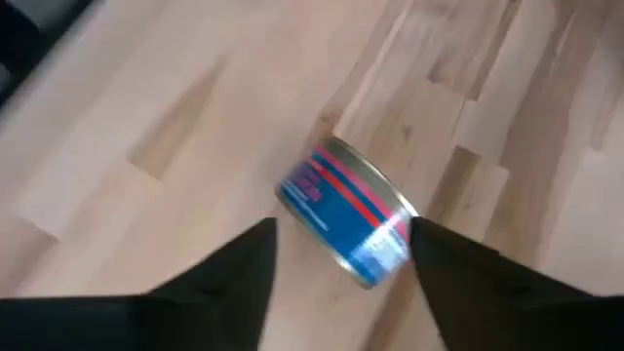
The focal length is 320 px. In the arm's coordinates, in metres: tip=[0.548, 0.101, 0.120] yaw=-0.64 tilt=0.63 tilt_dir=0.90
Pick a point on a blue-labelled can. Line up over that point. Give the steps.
Blue-labelled can: at (336, 193)
Going straight down, the gripper lands at: (338, 237)
Error right in the picture ≈ -0.001 m
Error up in the picture ≈ 0.021 m
Picture right, in the arm's axes = (cos(yaw), sin(yaw)) = (cos(-0.64), sin(-0.64)) = (0.802, -0.597)
Picture up, in the arm's axes = (-sin(yaw), cos(yaw)) = (0.597, 0.802)
Move = error right × picture right + error up × picture up = -0.001 × (0.802, -0.597) + 0.021 × (0.597, 0.802) = (0.012, 0.017) m
Target = tip + move = (0.548, 0.101) + (0.012, 0.017) = (0.560, 0.118) m
Distance to move = √(0.012² + 0.017²) = 0.021 m
Lined up to begin with (within 0.02 m)? 0.021 ≥ 0.02, so no
